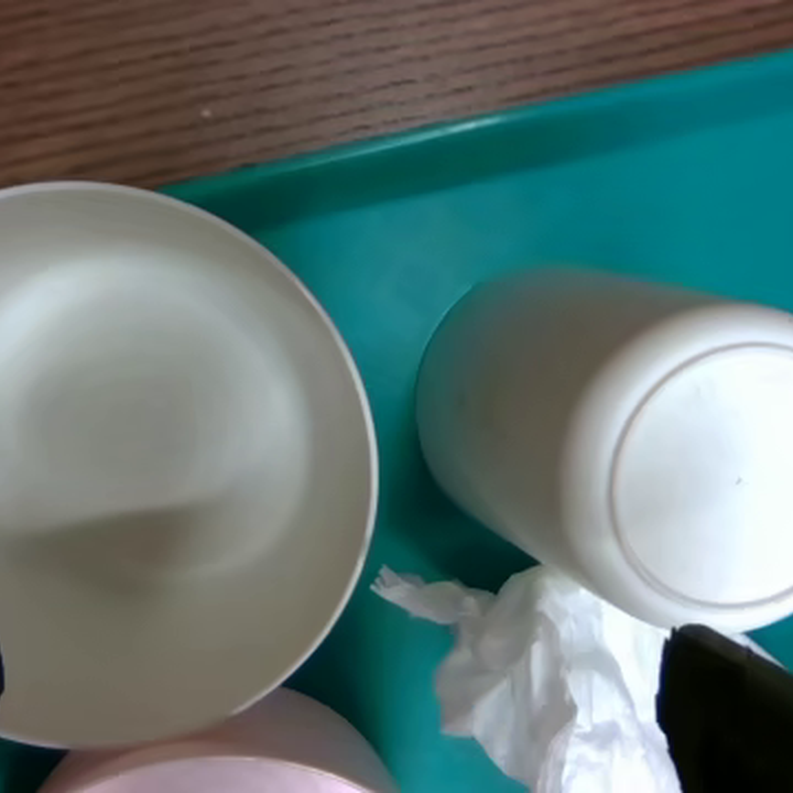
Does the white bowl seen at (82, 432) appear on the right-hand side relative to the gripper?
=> no
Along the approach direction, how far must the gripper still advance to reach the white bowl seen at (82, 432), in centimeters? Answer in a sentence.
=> Along where the gripper points, the separation between its tips and the white bowl seen at (82, 432) is 9.5 cm.
